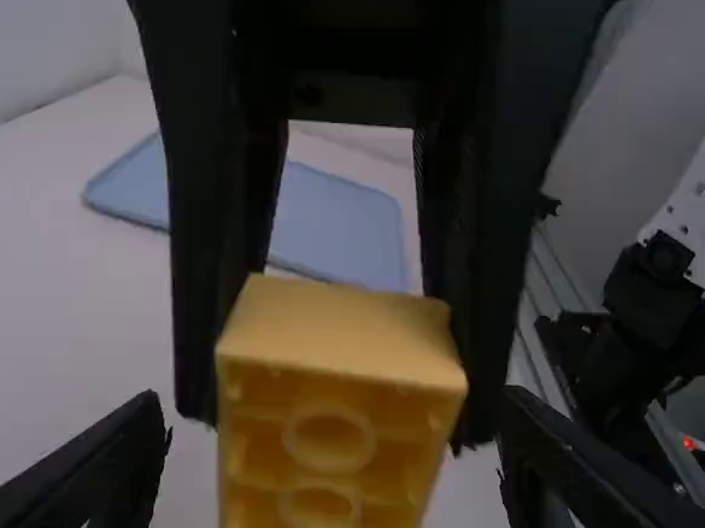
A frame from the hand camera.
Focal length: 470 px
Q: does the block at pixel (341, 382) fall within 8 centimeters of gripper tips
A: yes
